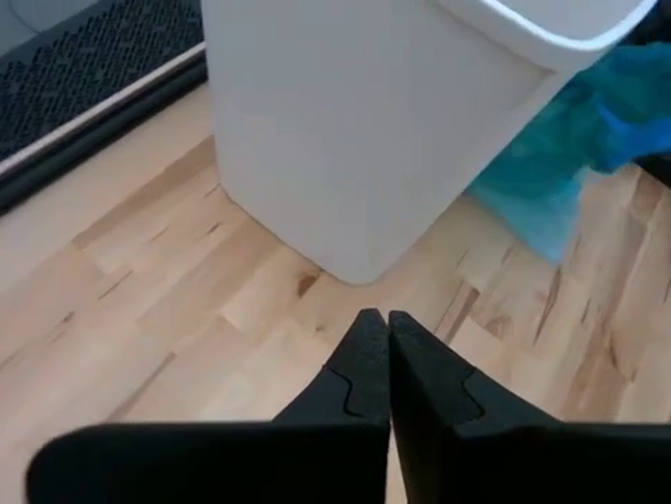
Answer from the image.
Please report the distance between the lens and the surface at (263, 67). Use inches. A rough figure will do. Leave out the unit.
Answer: 11
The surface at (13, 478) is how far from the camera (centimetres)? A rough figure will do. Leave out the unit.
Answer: 30
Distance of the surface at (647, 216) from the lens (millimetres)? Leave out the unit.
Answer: 556
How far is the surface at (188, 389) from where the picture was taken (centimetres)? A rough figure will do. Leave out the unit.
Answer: 35
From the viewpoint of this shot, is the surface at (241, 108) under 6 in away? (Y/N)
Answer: N
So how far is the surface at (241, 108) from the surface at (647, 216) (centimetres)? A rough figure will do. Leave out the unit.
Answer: 52
